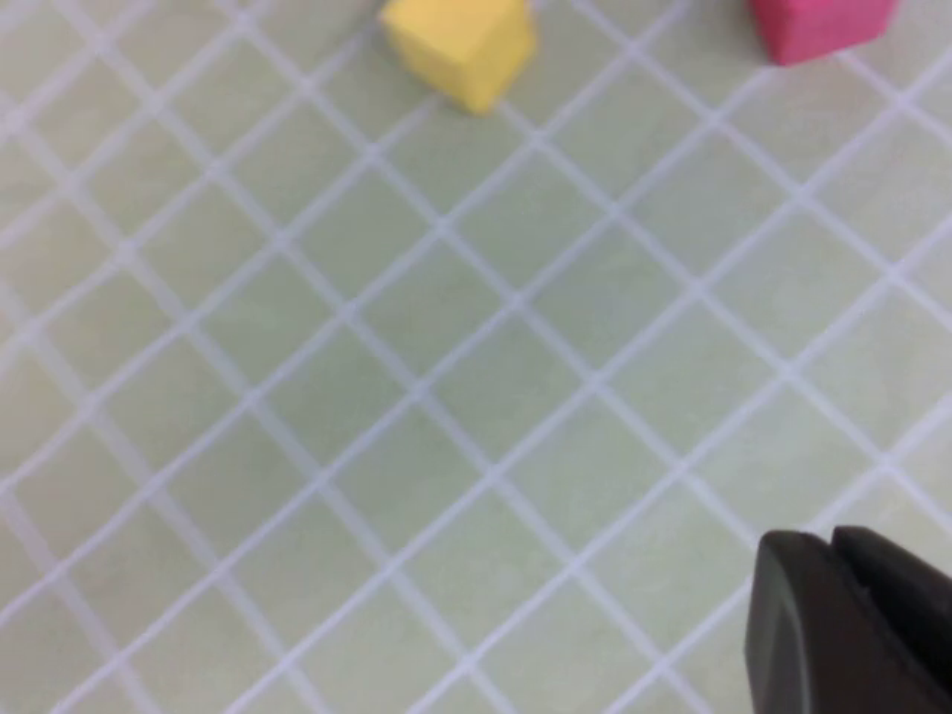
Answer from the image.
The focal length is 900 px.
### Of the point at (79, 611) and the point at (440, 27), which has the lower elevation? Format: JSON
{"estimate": "point at (79, 611)"}

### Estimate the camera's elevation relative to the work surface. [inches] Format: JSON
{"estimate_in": 12.1}

